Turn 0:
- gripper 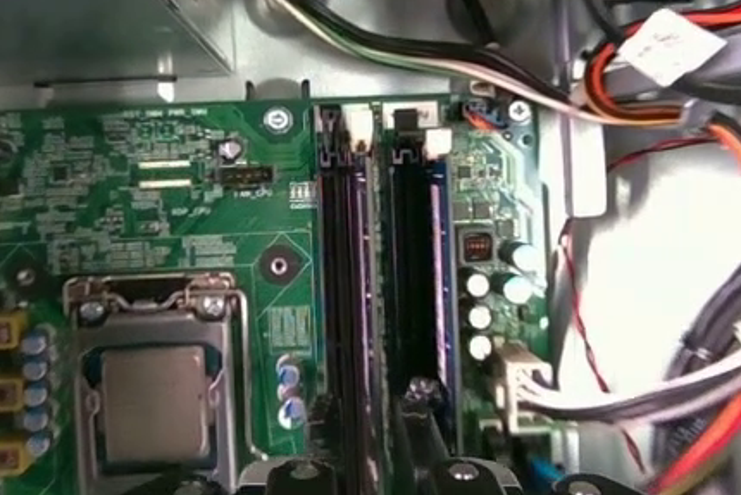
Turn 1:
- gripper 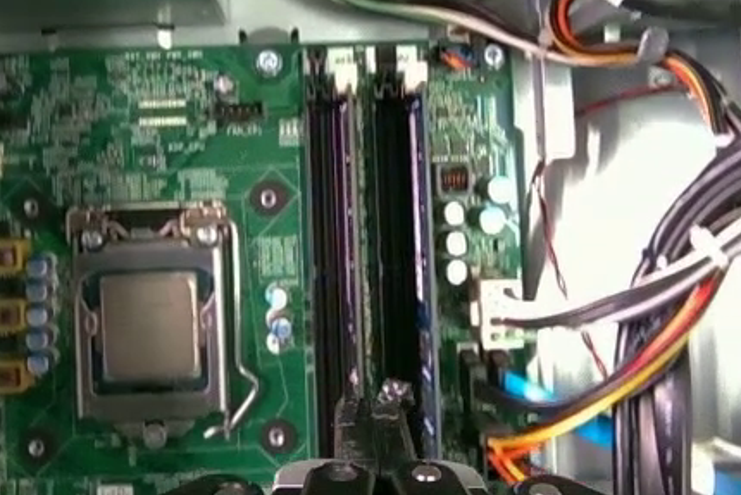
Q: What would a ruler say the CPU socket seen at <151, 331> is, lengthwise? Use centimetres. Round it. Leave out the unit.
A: 7
